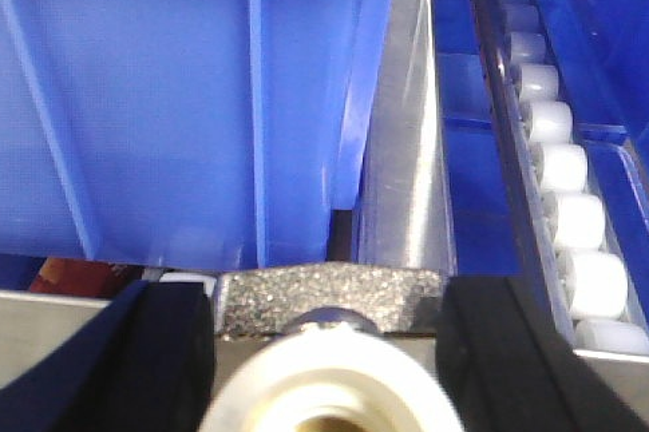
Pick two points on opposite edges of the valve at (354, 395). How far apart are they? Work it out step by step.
Physical span ~ 3.1 cm
Opposite edges: (217, 395), (444, 395)
Apparent span = 444 - 217 = 227 px
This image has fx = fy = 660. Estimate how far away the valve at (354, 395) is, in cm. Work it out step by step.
Depth = focal length * physical span / apparent span = 660 * 3.1 / 227 = 9.0 cm
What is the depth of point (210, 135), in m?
0.225
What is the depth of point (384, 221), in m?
0.277
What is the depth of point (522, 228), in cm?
33.4
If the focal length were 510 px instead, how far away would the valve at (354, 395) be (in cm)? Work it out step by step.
Depth = focal length * physical span / apparent span = 510 * 3.1 / 227 = 7.0 cm
